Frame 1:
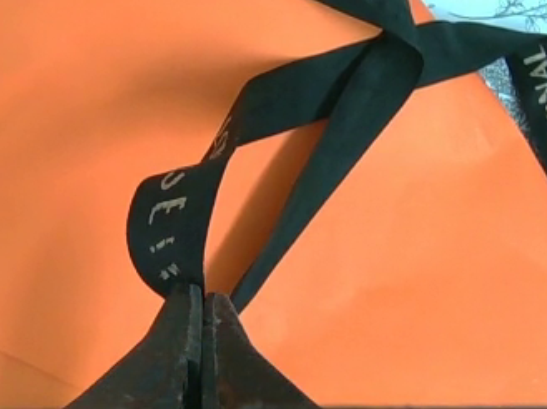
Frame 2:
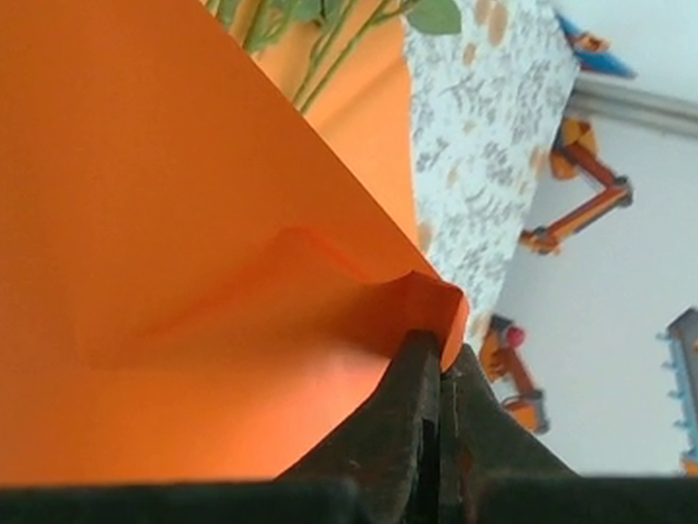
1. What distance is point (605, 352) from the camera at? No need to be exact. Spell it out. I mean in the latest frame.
eighty-eight centimetres
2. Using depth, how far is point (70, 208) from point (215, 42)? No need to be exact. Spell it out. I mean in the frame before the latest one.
eight centimetres
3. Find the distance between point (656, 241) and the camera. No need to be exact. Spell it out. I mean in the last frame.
eighty-eight centimetres
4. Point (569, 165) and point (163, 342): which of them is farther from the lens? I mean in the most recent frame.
point (569, 165)
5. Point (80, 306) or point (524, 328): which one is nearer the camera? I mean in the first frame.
point (80, 306)
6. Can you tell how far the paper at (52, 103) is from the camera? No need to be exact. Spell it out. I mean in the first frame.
twenty-three centimetres
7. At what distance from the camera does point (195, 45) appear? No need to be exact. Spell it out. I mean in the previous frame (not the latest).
twenty-five centimetres
